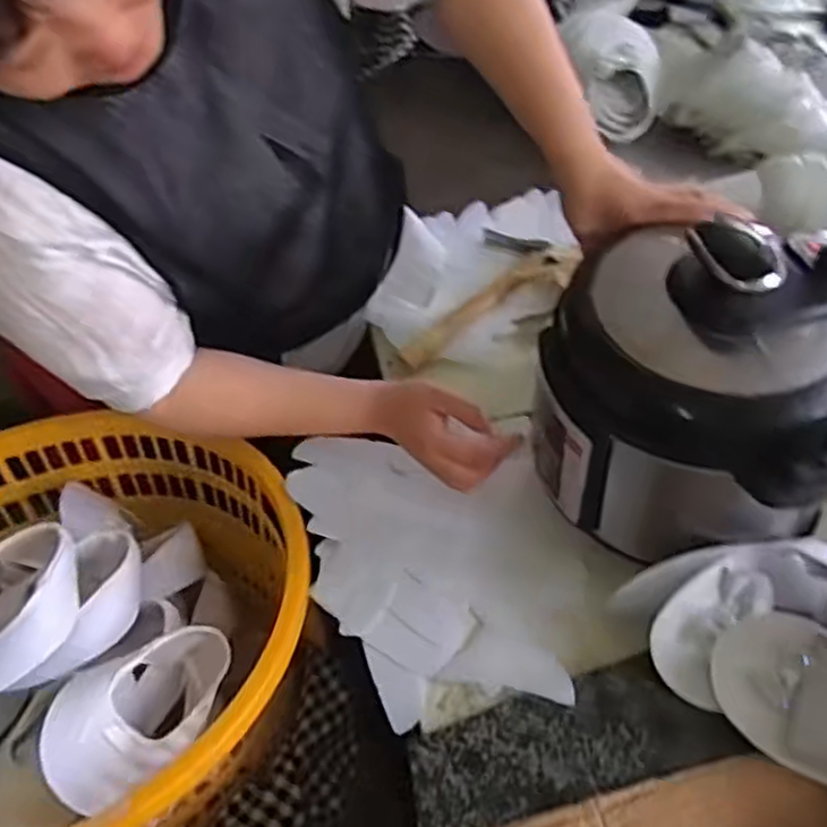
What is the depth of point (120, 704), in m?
0.64
